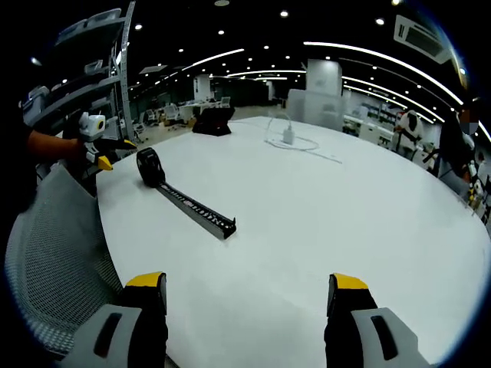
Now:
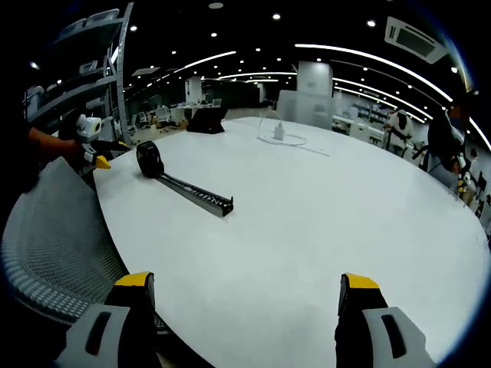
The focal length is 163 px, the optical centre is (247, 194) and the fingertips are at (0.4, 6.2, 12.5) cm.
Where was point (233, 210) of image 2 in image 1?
[235, 231]
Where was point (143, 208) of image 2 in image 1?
[142, 222]
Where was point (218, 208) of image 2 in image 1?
[219, 229]
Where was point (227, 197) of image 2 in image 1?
[229, 217]
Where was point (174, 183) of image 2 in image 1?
[175, 195]
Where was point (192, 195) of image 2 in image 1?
[192, 211]
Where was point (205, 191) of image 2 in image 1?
[206, 208]
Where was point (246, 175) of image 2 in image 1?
[251, 186]
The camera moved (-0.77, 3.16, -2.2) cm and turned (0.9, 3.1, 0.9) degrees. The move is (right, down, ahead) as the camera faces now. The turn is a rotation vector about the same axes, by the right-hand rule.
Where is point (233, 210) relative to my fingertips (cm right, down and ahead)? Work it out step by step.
Same point in image 1: (235, 231)
Lens distortion: small
Corrected for the turn = (235, 231) rotated by (-0.9, -3.1, -0.9) degrees = (227, 234)
Shift in y = 234 - 210 = 24 px
Pixels from centre = 234 - 194 = 40 px
Depth = (focal length × move down - pixels from centre × move ahead) / shift = (163 × 3.16 - 40 × (-2.2)) / 24 = (515.08 - (-88)) / 24 = 603.08 / 24 = 25.1 cm
Right of the camera = (x - centre x) × depth / focal length = (233 - 247) × 25.1 / 163 = -2.2 cm
Down from the camera = (y - centre y) × depth / focal length = (210 - 194) × 25.1 / 163 = 2.5 cm
From the fingertips = (right, down, depth) - fingertips = (-2.2, 2.5, 25.1) - (0.4, 6.2, 12.5) = (-2.6, -3.7, 12.6) cm
Between the fingers? no
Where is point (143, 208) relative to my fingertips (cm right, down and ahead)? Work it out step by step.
Same point in image 1: (142, 222)
Lens distortion: too large to triangulate
Depth ≈ 25.6 cm
Right of the camera ≈ -19.1 cm
Down from the camera ≈ 2.4 cm
From the fingertips = (right, down, depth) - fingertips = (-19.1, 2.4, 25.6) - (0.4, 6.2, 12.5) = (-19.5, -3.8, 13.1) cm
Between the fingers? no
